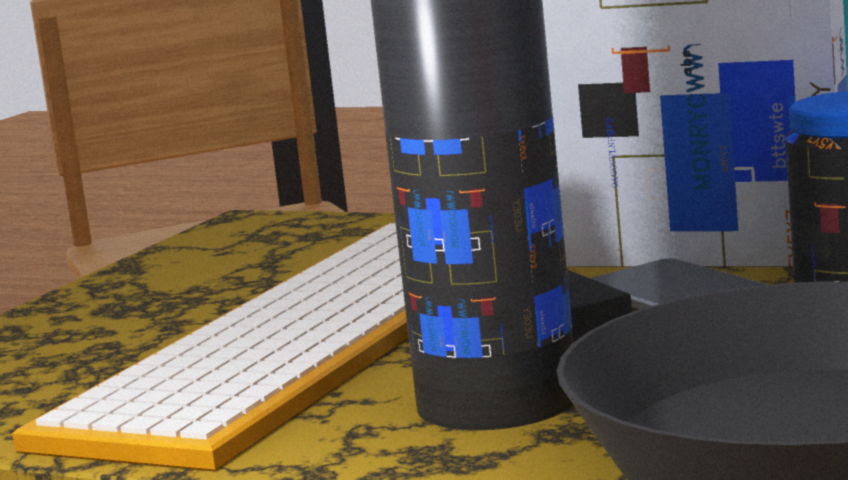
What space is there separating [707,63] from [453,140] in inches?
12.21

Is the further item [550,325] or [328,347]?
[328,347]

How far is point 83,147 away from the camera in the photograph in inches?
111.05

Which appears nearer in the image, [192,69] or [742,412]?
[742,412]

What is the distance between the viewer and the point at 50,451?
0.969 m

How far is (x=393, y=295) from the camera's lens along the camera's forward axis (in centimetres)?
115.1

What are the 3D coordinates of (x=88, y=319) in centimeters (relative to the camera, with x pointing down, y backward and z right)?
(5.4, -123.0, -22.9)

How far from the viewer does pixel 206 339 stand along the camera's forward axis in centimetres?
109.7

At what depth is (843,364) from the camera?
961mm

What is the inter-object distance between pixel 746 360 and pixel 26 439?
390mm

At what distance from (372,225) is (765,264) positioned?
0.350 metres

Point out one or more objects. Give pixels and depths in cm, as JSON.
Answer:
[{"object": "keyboard", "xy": [238, 369], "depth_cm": 103.0}]

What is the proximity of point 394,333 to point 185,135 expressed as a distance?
1.830 m

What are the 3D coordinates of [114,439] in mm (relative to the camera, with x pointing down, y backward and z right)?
(105, -948, -162)

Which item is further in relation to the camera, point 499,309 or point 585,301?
point 585,301

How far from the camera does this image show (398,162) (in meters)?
0.927

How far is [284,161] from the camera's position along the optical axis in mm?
3908

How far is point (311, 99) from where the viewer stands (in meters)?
2.927
